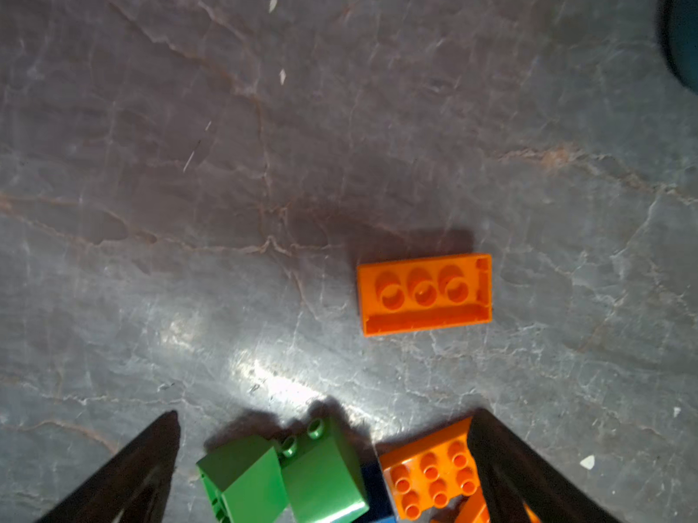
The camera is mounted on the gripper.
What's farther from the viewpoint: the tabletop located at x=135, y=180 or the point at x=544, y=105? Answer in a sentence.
Comparing the tabletop located at x=135, y=180 with the point at x=544, y=105, the object at greater depth is the point at x=544, y=105.
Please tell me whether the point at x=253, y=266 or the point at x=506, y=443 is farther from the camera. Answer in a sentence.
Comparing the point at x=506, y=443 and the point at x=253, y=266, the more distant object is the point at x=253, y=266.
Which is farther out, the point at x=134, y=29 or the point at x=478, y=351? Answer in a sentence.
Of the point at x=134, y=29 and the point at x=478, y=351, the one sitting further away is the point at x=478, y=351.
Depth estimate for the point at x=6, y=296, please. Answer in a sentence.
From the lens, the point at x=6, y=296 is about 5.0 in away.
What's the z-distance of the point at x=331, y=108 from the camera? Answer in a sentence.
The distance from the camera to the point at x=331, y=108 is 5.5 in.
